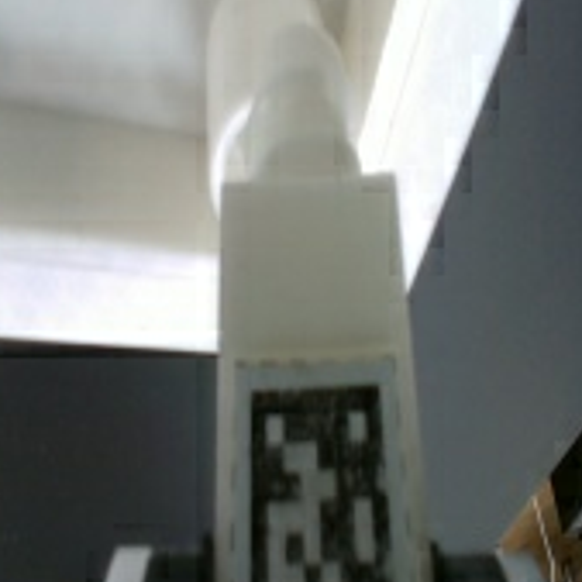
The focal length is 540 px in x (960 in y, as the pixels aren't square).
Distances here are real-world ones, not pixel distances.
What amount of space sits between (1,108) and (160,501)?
0.484 feet

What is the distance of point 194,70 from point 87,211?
3.6 cm

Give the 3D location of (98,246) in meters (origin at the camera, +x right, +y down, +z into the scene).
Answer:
(-0.050, -0.006, 0.140)

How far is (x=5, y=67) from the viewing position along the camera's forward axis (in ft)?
0.466

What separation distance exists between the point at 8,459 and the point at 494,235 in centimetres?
20.6

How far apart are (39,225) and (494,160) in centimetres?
14.0

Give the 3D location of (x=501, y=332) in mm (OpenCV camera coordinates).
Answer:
(89, 10, 231)

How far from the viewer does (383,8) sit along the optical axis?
123 mm

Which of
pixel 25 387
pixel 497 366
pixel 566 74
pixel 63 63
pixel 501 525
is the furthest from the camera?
pixel 501 525

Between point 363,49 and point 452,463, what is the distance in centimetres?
18.1

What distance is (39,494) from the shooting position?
250 millimetres

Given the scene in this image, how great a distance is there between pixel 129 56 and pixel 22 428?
0.124 m

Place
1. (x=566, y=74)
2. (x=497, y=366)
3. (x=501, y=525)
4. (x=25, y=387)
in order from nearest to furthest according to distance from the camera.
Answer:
(x=566, y=74)
(x=25, y=387)
(x=497, y=366)
(x=501, y=525)

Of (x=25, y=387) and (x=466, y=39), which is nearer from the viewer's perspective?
(x=466, y=39)

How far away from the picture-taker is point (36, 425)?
22.4cm

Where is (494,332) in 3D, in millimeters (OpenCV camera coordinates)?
(86, 10, 231)

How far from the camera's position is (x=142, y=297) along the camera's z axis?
0.495 feet

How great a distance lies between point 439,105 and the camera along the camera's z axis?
0.131m

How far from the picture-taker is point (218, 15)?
0.140 metres

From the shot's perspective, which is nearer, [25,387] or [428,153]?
[428,153]

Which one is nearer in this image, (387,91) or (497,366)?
(387,91)

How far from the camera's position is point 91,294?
14.7cm

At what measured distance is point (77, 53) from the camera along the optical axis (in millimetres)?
143
